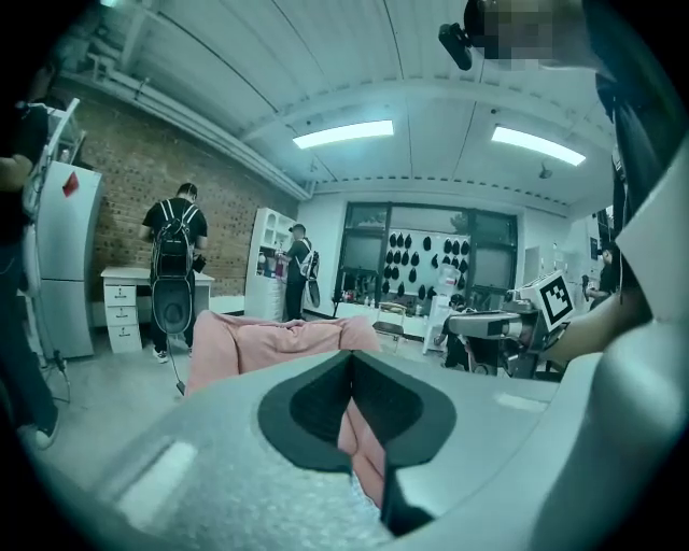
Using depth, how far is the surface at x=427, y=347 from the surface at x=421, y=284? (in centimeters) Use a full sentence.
The 3D distance between the surface at x=427, y=347 and the surface at x=421, y=284 comes to 115.7 centimeters.
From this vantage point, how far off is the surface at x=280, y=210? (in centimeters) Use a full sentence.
Relative to the camera, the surface at x=280, y=210 sits at a depth of 305.8 centimeters.
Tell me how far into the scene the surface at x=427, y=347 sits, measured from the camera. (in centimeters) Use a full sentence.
In camera coordinates, the surface at x=427, y=347 has a depth of 215.3 centimeters.
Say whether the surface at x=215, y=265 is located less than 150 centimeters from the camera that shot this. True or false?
false
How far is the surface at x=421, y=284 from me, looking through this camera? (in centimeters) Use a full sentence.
The camera is separated from the surface at x=421, y=284 by 288.1 centimeters.
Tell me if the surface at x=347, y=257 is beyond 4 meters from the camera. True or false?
false
